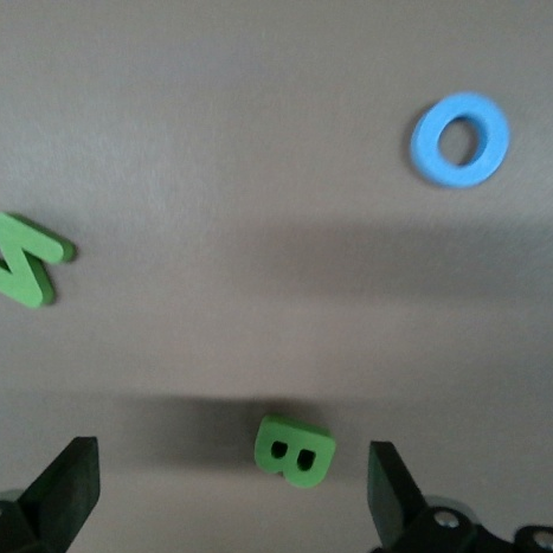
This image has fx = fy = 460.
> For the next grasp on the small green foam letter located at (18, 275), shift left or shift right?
left
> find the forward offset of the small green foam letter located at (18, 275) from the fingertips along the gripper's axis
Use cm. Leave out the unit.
2.1
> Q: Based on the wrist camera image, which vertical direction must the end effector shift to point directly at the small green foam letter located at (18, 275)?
up
